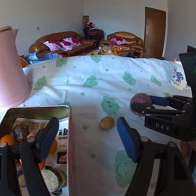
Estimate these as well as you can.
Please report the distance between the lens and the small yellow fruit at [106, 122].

From the lens, the small yellow fruit at [106, 122] is about 18.7 cm away.

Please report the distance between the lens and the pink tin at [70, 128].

From the lens, the pink tin at [70, 128] is about 15.4 cm away.

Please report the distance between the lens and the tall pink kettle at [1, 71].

From the lens, the tall pink kettle at [1, 71] is about 19.6 cm away.

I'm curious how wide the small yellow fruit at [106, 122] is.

The real-world width of the small yellow fruit at [106, 122] is close to 3.1 cm.

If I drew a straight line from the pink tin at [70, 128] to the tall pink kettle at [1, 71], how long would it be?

The tall pink kettle at [1, 71] lies at a distance from the pink tin at [70, 128] of about 23.2 cm.

